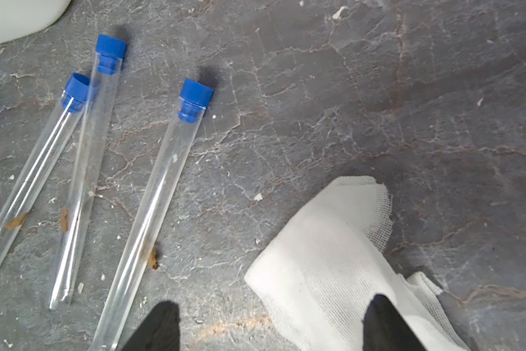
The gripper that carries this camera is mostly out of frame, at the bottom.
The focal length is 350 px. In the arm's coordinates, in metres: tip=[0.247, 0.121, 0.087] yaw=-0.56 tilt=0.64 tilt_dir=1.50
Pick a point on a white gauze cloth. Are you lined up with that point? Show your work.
White gauze cloth: at (318, 274)
Spot straight below the gripper: (313, 271)
Gap right in the image ≈ 0.002 m
Gap up in the image ≈ -0.001 m
Image right, in the arm's axes = (cos(yaw), sin(yaw)) = (cos(-0.56), sin(-0.56)) = (0.847, -0.531)
Image up, in the arm's axes = (-sin(yaw), cos(yaw)) = (0.531, 0.847)
Move = gap right * image right + gap up * image up = 0.002 * (0.847, -0.531) + (-0.001) * (0.531, 0.847) = (0.001, -0.002) m
Goal = tip + move = (0.247, 0.121) + (0.001, -0.002) = (0.248, 0.119) m
Length of the move = sqrt(0.001^2 + (-0.002)^2) = 0.002 m
Lined up (within 0.02 m)? 0.002 < 0.02, so yes
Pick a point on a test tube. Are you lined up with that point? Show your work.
Test tube: at (196, 95)
Spot straight below the gripper: (313, 271)
Gap right in the image ≈ -0.065 m
Gap up in the image ≈ 0.075 m
Image right, in the arm's axes = (cos(yaw), sin(yaw)) = (cos(-0.56), sin(-0.56)) = (0.847, -0.531)
Image up, in the arm's axes = (-sin(yaw), cos(yaw)) = (0.531, 0.847)
Move = gap right * image right + gap up * image up = -0.065 * (0.847, -0.531) + 0.075 * (0.531, 0.847) = (-0.015, 0.098) m
Goal = tip + move = (0.247, 0.121) + (-0.015, 0.098) = (0.232, 0.219) m
Length of the move = sqrt((-0.015)^2 + 0.098^2) = 0.099 m
Lined up (within 0.02 m)? 0.099 >= 0.02, so no
